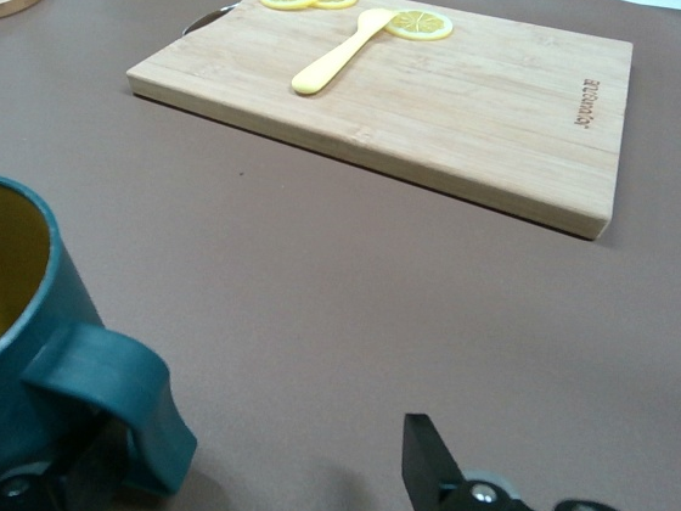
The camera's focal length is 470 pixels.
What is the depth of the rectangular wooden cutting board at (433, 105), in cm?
32.7
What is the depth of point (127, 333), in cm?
21.4
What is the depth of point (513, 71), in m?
0.348
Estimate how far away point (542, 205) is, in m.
0.254
